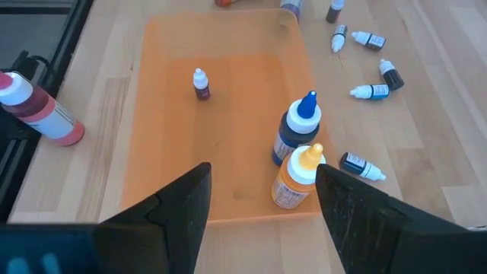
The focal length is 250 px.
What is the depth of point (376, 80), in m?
0.348
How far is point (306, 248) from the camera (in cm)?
24.7
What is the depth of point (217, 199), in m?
0.268
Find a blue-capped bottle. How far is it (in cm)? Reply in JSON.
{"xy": [300, 120], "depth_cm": 20.4}
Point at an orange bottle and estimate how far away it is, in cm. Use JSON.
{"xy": [293, 186], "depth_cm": 19.9}
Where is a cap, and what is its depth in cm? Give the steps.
Pixel: (200, 79)
Edges: (200, 69), (200, 88)
Size in pixels = 88 - 69 = 19 px
Physical size ≈ 2.2 cm
Depth = focal length · physical size / size in pixels = 250 · 2.2 / 19 = 28.9 cm
